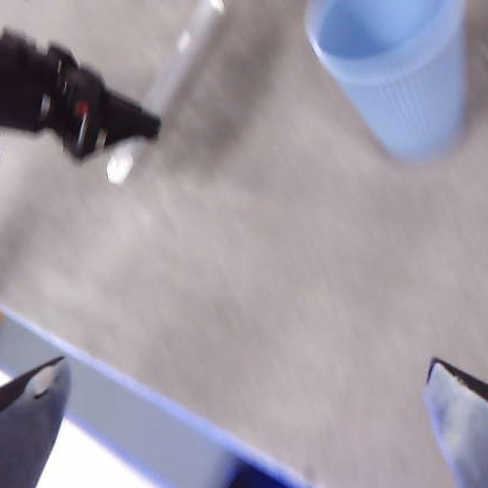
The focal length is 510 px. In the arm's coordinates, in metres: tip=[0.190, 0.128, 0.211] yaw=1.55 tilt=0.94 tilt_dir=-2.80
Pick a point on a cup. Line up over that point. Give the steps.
Cup: pixel (397, 72)
Spot straight below the gripper: (400, 466)
Gap right in the image: about 0.042 m
Gap up in the image: about 0.171 m
Image right, in the arm's axes = (cos(yaw), sin(yaw)) = (cos(1.55), sin(1.55)) = (0.021, 1.000)
Image up, in the arm's axes = (-sin(yaw), cos(yaw)) = (-1.000, 0.021)
Move = gap right * image right + gap up * image up = 0.042 * (0.021, 1.000) + 0.171 * (-1.000, 0.021) = (-0.170, 0.046) m
New position = tip + move = (0.190, 0.128) + (-0.170, 0.046) = (0.020, 0.174) m
Length of the move = sqrt((-0.170)^2 + 0.046^2) = 0.176 m
Lined up already (within 0.02 m)? 0.176 >= 0.02, so no
